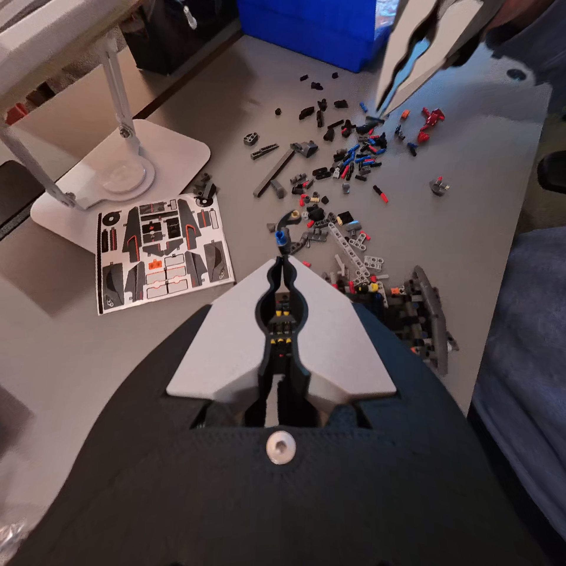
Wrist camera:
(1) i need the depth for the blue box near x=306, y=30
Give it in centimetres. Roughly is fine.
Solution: 43
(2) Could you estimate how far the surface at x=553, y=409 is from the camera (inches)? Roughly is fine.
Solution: 9
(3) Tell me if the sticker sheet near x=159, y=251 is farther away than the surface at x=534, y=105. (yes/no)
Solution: No
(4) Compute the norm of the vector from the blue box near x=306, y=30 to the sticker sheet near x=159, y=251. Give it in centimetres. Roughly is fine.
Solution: 48
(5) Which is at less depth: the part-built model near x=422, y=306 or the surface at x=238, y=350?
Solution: surface at x=238, y=350
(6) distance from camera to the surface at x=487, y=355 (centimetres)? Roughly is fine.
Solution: 28
